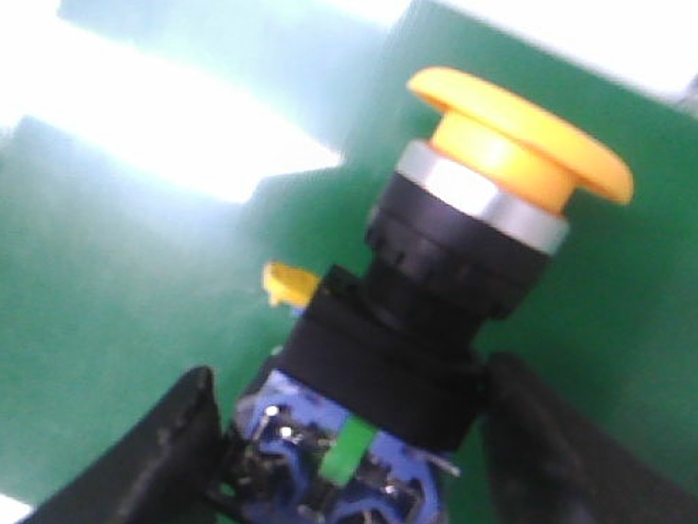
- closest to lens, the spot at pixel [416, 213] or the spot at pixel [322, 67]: The spot at pixel [416, 213].
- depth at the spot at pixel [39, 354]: 16 cm.
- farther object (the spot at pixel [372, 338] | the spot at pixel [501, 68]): The spot at pixel [501, 68].
